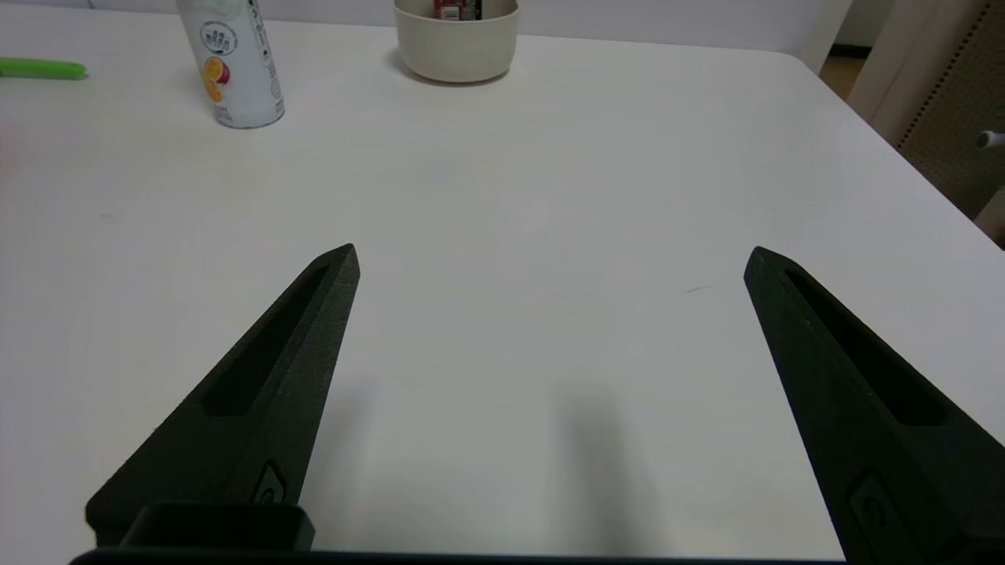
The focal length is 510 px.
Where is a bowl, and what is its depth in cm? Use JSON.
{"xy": [456, 49], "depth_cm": 43.4}
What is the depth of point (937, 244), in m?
0.33
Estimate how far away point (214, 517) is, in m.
0.06
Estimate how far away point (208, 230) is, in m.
0.29
